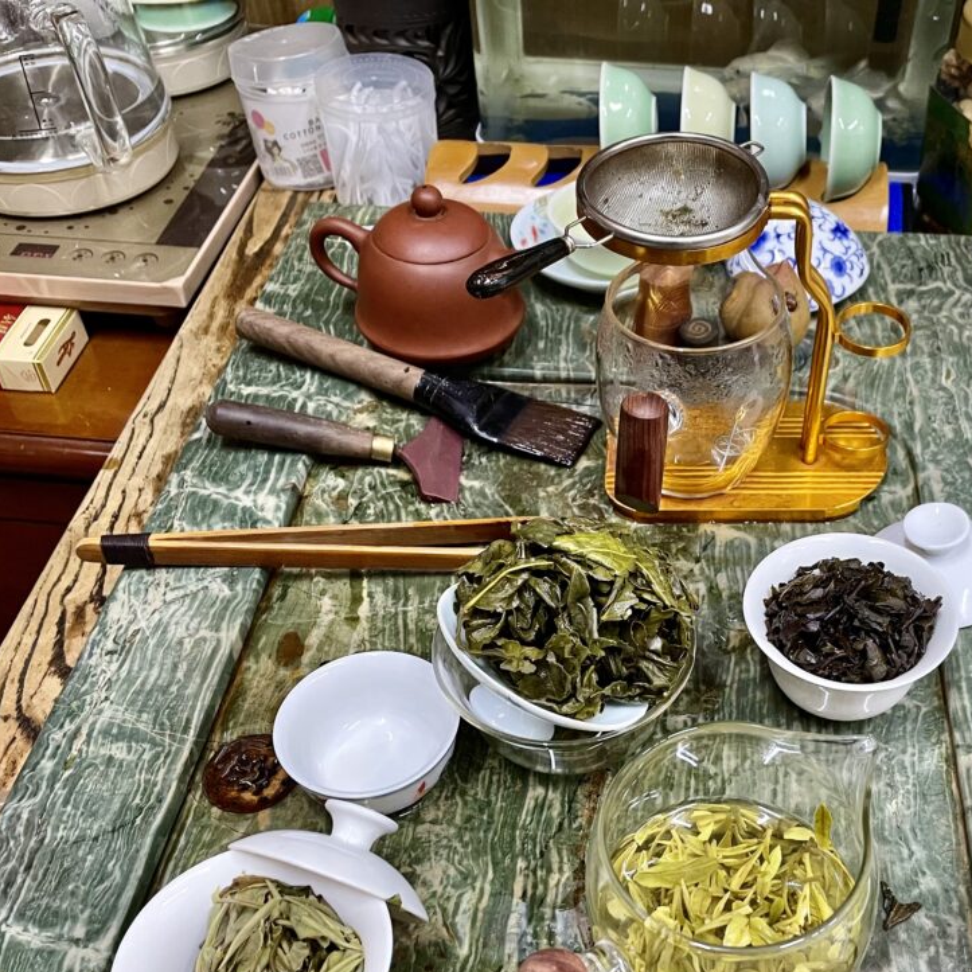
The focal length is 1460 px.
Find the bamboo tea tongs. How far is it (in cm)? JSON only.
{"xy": [308, 546], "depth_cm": 61.7}
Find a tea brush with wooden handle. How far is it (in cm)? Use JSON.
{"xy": [432, 390], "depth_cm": 68.8}
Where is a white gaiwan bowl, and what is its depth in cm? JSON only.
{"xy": [183, 926], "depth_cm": 48.9}
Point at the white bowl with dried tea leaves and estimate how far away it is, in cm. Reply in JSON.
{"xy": [260, 960], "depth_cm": 47.3}
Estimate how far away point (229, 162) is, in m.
0.908
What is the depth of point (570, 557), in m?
0.542
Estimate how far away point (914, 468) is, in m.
0.687
